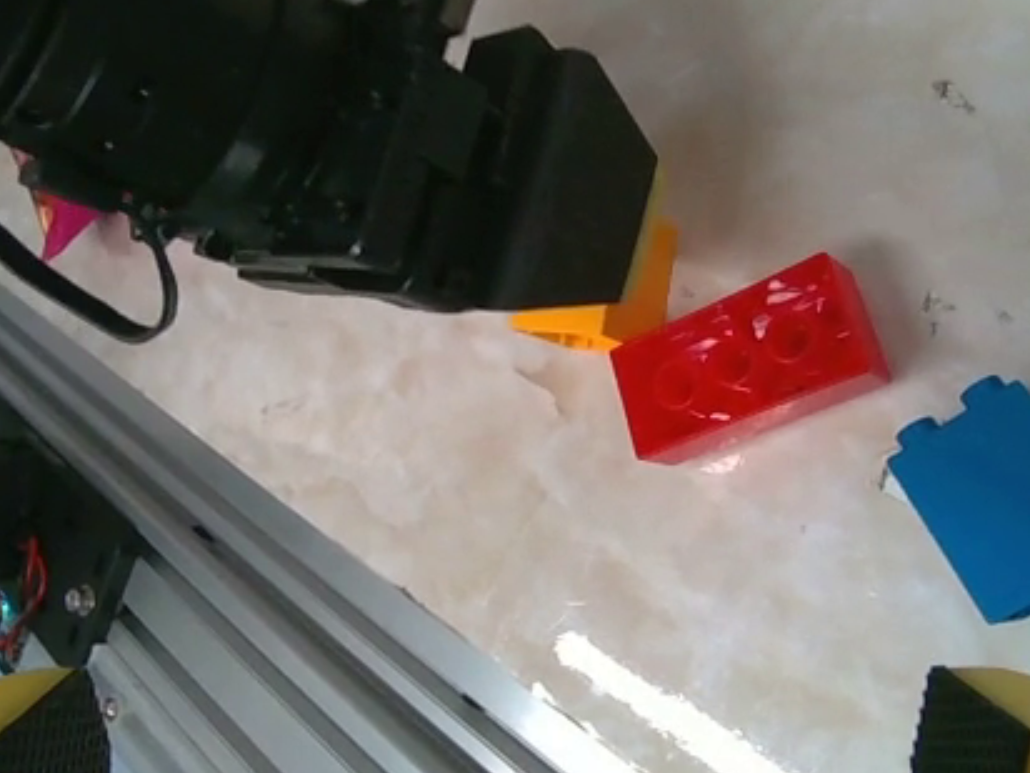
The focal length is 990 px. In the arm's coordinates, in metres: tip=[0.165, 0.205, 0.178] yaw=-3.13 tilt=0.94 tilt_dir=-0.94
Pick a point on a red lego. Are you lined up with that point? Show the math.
Red lego: pixel (783, 348)
Where the gripper would land if lowered vertically: (973, 654)
Error right in the picture ≈ -0.029 m
Error up in the picture ≈ 0.071 m
Picture right, in the arm's axes = (cos(yaw), sin(yaw)) = (cos(-3.13), sin(-3.13)) = (-1.000, -0.012)
Picture up, in the arm's axes = (-sin(yaw), cos(yaw)) = (0.012, -1.000)
Move = error right × picture right + error up × picture up = -0.029 × (-1.000, -0.012) + 0.071 × (0.012, -1.000) = (0.030, -0.071) m
New position = tip + move = (0.165, 0.205) + (0.030, -0.071) = (0.195, 0.134) m
Length of the move = √(0.030² + (-0.071)²) = 0.077 m
Lined up (within 0.02 m)? 0.077 ≥ 0.02, so no
